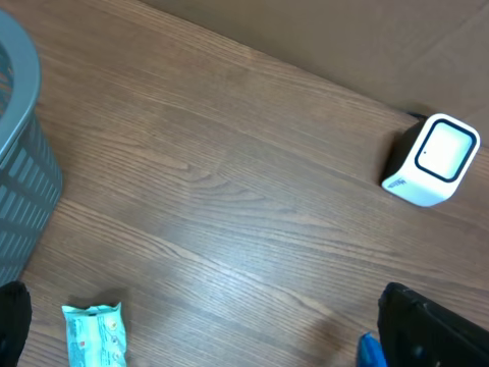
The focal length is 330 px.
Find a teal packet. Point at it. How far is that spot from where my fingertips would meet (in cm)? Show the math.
Where the fingertips would meet: at (197, 302), depth ≈ 9.5 cm
Teal packet: at (95, 325), depth ≈ 41.2 cm
Ahead = object depth − fingertip depth = 41.2 − 9.5 = 31.7 cm
Right of the fingertips ≈ -13.1 cm
Down from the fingertips ≈ 14.2 cm
Distance = √(ahead² + right² + down²) = √(31.7² + (-13.1)² + 14.2²) = 37.1 cm
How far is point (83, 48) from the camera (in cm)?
55.5
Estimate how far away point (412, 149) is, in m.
0.506
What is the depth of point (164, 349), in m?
0.444
